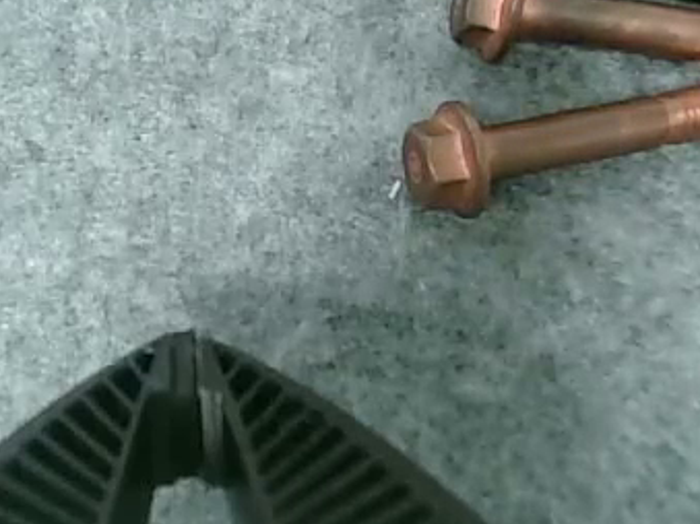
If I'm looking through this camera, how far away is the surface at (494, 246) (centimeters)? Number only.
17.2
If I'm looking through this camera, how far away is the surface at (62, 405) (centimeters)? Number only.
11.1
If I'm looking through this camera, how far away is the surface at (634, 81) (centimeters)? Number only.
18.3
